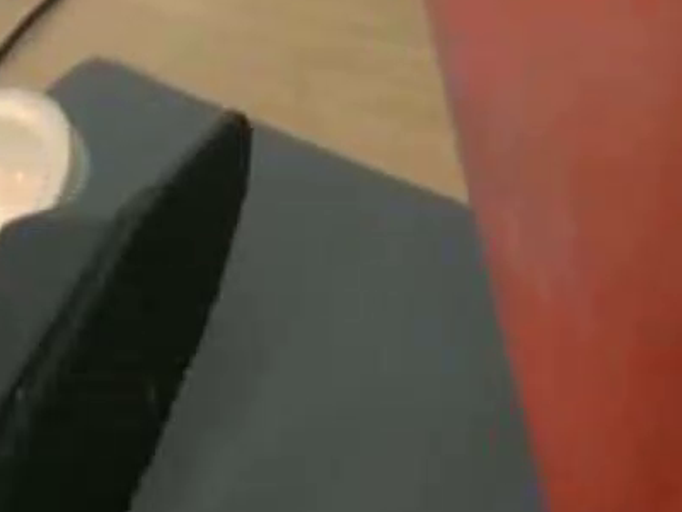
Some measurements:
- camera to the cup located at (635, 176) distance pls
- 12.4 centimeters
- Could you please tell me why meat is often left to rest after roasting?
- Resting lets the juices settle back through the meat, so less is lost when it is carved.
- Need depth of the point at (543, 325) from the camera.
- 15.7 centimeters
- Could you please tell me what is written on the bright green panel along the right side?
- The panel along the right side is red rather than green, and no writing can be seen on it.
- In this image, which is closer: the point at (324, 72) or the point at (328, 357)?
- the point at (328, 357)
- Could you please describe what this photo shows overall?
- This is a blurry close-up of a tabletop scene seen from a wrist or gripper camera. A dark, tapered shape reaches into view, and several items of different colours surround it, some cut off by the edges of the photo.
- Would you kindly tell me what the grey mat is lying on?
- A light wooden-looking surface.
